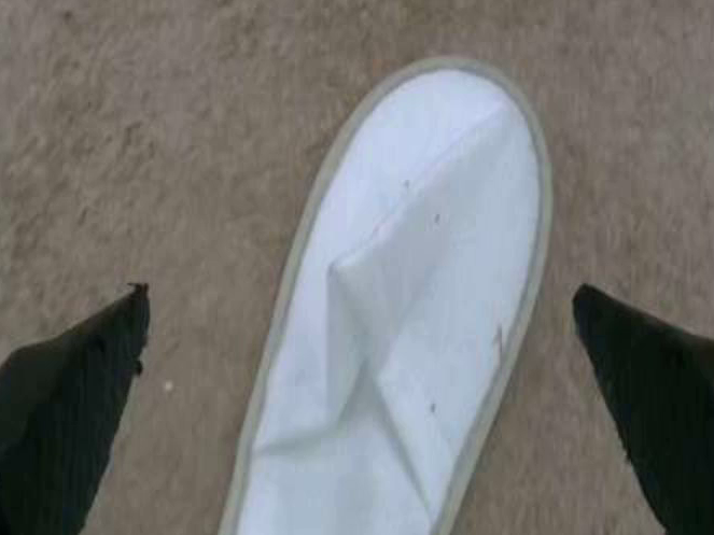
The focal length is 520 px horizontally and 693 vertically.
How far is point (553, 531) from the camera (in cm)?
21.6
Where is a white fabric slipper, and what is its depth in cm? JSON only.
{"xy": [397, 374], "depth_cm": 21.0}
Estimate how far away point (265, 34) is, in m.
0.284
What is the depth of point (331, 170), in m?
0.249
